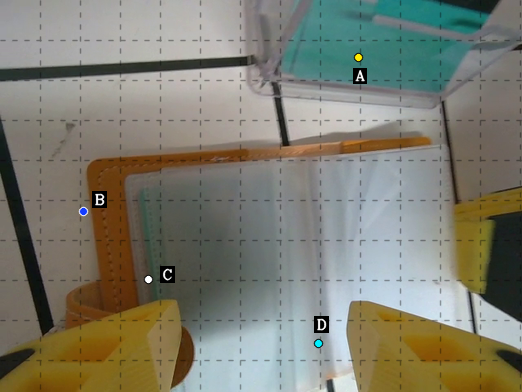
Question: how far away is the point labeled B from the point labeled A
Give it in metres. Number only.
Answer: 0.117

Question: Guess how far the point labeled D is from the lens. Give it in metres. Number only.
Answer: 0.133

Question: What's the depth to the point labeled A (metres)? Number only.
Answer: 0.127

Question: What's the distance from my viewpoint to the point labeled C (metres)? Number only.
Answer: 0.112

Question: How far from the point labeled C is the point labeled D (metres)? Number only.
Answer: 0.074

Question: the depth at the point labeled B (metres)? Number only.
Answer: 0.109

